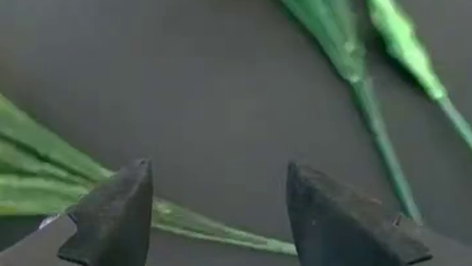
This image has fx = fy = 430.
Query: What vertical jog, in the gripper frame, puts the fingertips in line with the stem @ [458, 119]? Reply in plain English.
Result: The up/down move of the end effector in its own frame that lines it up with the stem @ [458, 119] is 0.055 metres down.
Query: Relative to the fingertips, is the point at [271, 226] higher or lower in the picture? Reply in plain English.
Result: The point at [271, 226] is lower in the picture.
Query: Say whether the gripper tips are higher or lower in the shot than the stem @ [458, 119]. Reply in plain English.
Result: The gripper tips are lower in the shot.
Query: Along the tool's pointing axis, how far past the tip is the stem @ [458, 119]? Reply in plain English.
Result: The axial distance from the jaws to the stem @ [458, 119] is 0.184 metres.
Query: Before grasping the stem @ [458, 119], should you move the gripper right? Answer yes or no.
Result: yes
